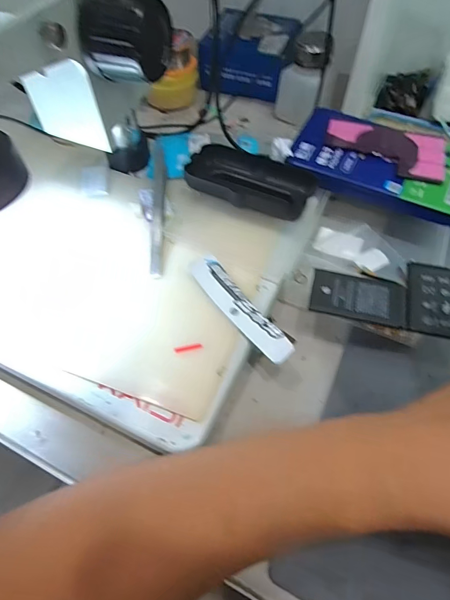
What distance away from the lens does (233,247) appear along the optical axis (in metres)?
0.30

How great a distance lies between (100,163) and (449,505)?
0.37 m

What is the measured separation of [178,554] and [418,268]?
9.59 inches

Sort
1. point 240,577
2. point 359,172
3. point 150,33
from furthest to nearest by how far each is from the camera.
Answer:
point 359,172 → point 150,33 → point 240,577

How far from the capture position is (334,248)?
12.90 inches

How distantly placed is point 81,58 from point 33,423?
240mm

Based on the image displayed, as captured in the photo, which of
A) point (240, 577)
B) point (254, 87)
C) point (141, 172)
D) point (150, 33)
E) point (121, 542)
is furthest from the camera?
point (254, 87)

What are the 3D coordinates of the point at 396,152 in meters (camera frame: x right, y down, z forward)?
(0.153, -0.131, 0.325)

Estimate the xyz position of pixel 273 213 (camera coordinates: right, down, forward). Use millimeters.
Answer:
(39, -71, 299)

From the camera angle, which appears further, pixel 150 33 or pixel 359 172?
pixel 359 172

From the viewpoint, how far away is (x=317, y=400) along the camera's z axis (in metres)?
0.26

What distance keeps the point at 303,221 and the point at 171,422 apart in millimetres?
206

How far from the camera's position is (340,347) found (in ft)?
0.92

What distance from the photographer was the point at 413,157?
32.0 cm

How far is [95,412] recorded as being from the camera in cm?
23.3

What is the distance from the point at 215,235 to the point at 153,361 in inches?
4.77

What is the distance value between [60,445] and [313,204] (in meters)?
0.28

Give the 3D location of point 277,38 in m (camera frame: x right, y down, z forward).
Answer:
(0.063, -0.317, 0.443)

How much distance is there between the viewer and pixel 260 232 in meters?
0.31

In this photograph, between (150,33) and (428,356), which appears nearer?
(150,33)

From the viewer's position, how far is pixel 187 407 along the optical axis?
0.757ft

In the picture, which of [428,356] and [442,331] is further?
[428,356]

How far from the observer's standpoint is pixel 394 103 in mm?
451
